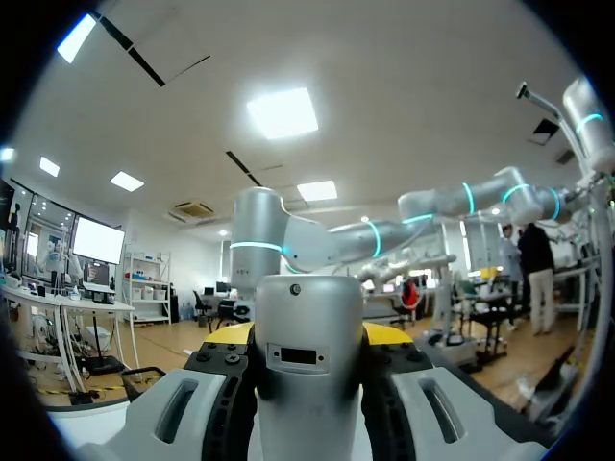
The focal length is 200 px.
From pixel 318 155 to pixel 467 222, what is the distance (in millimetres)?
4248

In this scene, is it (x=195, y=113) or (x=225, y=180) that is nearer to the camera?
(x=195, y=113)

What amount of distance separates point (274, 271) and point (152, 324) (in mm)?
4763

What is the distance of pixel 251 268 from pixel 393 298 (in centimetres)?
463.2

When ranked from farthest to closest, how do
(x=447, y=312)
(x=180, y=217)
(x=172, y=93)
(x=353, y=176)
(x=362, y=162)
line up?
(x=180, y=217) → (x=353, y=176) → (x=362, y=162) → (x=447, y=312) → (x=172, y=93)

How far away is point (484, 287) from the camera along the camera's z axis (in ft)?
10.319

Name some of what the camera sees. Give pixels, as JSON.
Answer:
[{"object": "probe", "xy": [308, 366]}]

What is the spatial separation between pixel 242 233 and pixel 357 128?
7.157 feet

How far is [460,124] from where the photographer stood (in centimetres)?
167.4

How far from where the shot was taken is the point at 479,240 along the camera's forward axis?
3669mm

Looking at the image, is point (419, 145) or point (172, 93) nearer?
point (172, 93)

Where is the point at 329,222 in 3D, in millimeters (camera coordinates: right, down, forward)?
(400, -367, 4851)

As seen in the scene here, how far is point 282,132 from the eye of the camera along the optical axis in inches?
76.97

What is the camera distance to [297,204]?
3981 millimetres

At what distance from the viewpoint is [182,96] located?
1.288 meters

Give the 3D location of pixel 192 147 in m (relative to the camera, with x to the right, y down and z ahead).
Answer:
(-1.494, -1.129, 2.044)

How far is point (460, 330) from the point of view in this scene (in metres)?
1.747

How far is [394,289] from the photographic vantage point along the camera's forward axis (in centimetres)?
494.4
